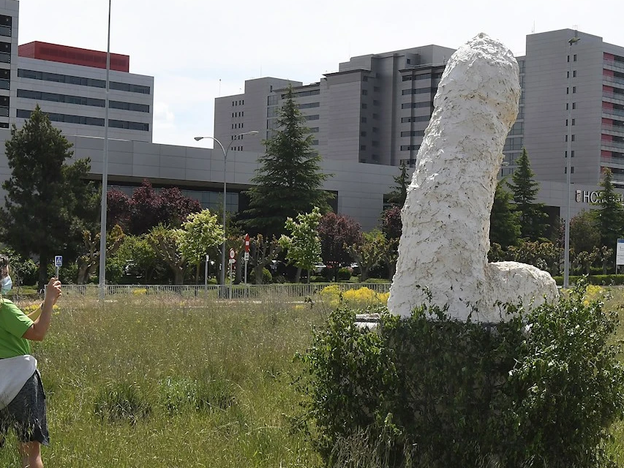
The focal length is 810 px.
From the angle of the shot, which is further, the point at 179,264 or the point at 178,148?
the point at 178,148

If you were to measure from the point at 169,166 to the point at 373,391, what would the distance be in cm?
5075

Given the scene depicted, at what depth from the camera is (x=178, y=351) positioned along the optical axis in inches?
385

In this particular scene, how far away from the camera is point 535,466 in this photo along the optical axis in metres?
5.08

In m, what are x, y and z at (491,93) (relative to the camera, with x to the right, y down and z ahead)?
(1.47, -1.15, 6.61)

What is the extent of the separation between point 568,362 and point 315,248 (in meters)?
40.6

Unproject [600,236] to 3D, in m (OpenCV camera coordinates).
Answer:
(24.12, 0.21, 67.38)

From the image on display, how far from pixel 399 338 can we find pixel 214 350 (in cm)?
470

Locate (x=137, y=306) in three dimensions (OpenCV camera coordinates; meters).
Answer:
(-3.13, 1.31, 14.62)

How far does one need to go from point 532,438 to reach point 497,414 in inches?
10.4

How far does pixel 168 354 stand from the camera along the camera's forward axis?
9.62 meters

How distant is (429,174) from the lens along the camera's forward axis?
253 inches

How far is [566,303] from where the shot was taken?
545 cm

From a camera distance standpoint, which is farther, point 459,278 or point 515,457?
point 459,278

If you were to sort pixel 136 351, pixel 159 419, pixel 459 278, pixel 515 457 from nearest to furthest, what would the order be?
pixel 515 457 → pixel 459 278 → pixel 159 419 → pixel 136 351

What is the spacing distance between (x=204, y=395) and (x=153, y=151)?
156 ft

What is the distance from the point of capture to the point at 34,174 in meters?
38.5

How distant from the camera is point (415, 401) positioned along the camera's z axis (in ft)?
17.0

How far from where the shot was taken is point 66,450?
586 cm

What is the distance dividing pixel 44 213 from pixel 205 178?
18808mm

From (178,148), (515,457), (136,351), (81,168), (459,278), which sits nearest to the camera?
(515,457)

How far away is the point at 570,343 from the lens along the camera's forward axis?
507cm

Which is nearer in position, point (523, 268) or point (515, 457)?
point (515, 457)
